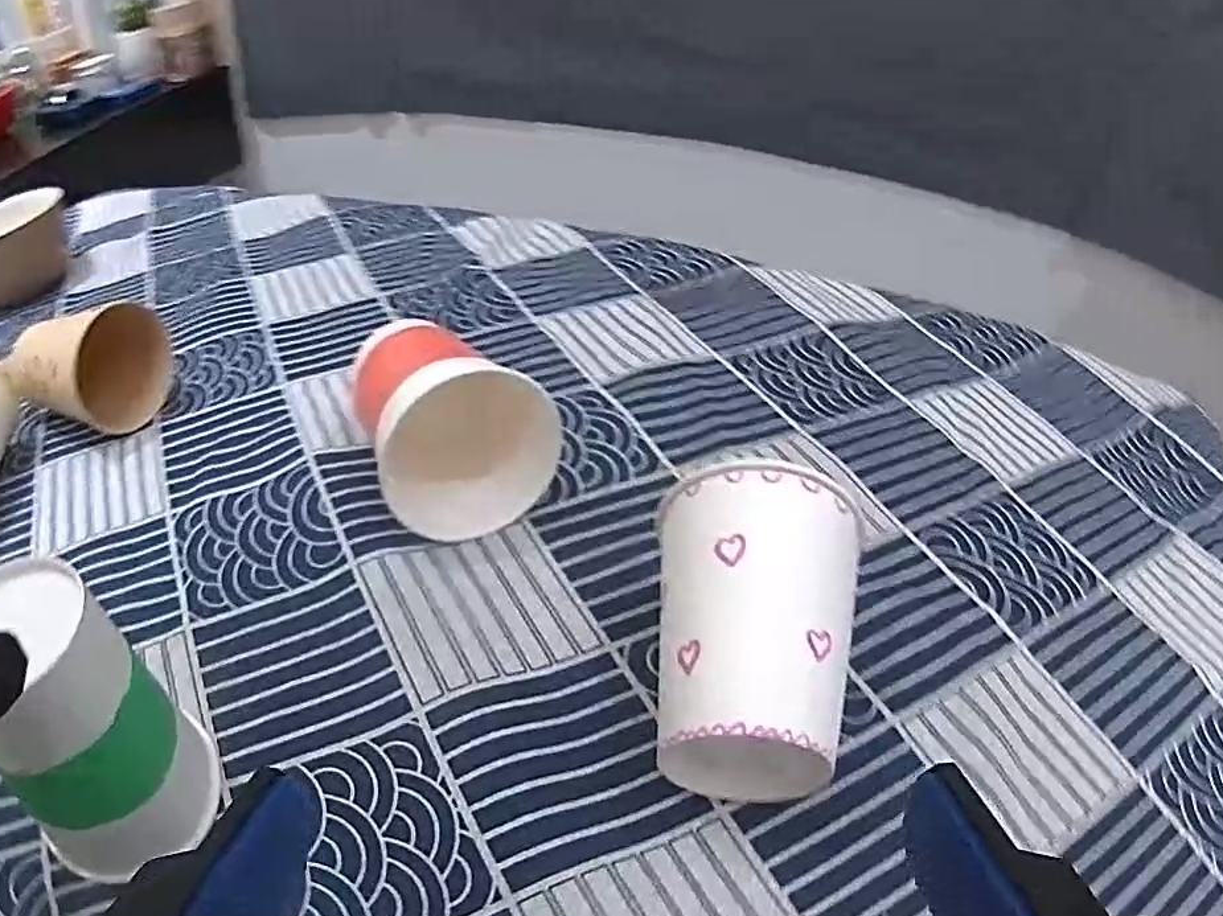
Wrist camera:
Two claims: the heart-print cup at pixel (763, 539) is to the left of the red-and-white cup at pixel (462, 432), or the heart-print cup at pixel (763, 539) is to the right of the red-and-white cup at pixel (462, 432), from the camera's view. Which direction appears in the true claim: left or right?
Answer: right
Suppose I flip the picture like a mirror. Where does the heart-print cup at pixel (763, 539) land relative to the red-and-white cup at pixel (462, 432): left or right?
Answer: left
